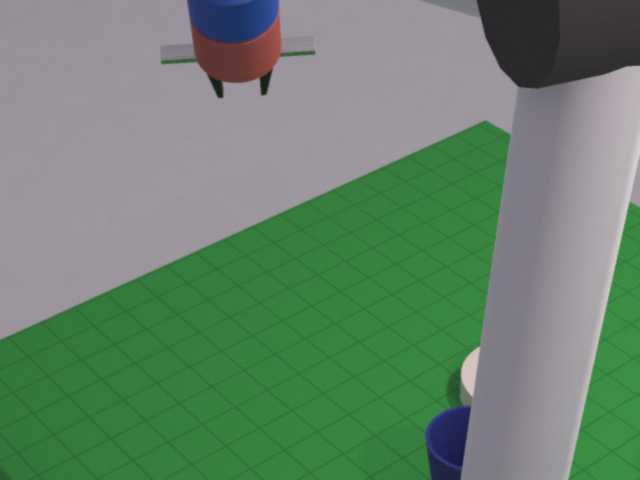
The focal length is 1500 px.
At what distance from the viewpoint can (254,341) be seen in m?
1.434

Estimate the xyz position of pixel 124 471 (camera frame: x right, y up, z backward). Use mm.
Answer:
(-168, -199, -1292)

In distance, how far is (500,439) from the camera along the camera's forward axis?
0.778m

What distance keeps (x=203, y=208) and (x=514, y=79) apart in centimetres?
258.5

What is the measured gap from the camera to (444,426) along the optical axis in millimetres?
1218

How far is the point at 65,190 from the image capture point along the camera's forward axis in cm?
325.6

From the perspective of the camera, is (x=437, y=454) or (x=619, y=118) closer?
(x=619, y=118)

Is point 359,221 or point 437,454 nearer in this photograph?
point 437,454

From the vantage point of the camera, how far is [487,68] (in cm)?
367.6

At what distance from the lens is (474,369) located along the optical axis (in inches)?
53.51

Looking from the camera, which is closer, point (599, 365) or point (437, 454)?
point (437, 454)

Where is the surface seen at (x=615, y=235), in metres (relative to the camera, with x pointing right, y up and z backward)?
(0.136, 0.002, -0.692)

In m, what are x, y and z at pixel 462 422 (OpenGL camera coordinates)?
(0.116, -0.149, -1.224)

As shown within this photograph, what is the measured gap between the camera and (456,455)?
4.062 ft

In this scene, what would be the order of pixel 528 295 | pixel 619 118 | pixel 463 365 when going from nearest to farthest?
pixel 619 118
pixel 528 295
pixel 463 365

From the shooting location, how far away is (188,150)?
11.100 ft

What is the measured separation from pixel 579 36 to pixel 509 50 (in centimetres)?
4.7

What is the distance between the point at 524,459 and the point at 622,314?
0.706m

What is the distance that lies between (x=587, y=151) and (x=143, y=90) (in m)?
3.030

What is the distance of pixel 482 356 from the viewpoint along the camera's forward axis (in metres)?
0.764

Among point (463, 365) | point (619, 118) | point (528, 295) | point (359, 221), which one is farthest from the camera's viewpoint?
point (359, 221)

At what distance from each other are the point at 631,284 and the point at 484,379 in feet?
2.517

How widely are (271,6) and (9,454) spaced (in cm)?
48.4
